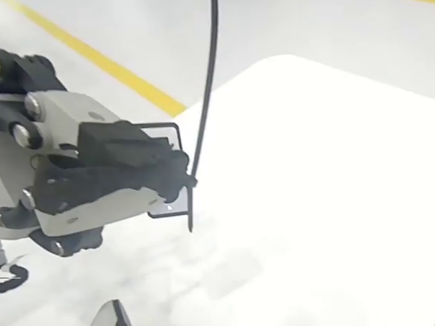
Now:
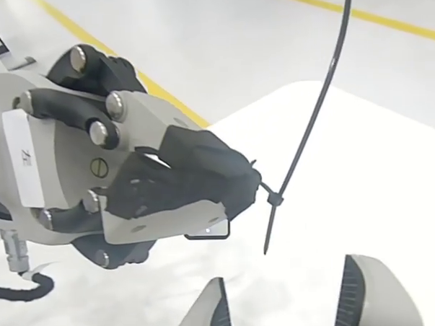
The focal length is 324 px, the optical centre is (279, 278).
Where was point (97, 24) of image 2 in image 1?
[75, 21]
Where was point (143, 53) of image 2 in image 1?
[118, 44]
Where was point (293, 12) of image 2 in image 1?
out of view
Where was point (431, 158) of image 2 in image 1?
[406, 123]
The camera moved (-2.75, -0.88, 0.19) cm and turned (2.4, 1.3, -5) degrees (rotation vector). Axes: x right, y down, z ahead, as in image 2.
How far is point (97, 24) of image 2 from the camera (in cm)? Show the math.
In image 1: (75, 21)
Lens distortion: small
With the camera's turn undone = (75, 21) rotated by (-2.4, -1.3, 5) degrees = (94, 23)
Parallax in x = 94 − 97 = -3 px, too small to triangulate
Depth by eye ≈ 278.8 cm
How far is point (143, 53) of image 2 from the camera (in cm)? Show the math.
In image 1: (118, 44)
Lens distortion: small
With the camera's turn undone = (118, 44) rotated by (-2.4, -1.3, 5) degrees = (134, 49)
Parallax in x = 134 − 143 = -9 px, too small to triangulate
Depth by eye ≈ 233.1 cm
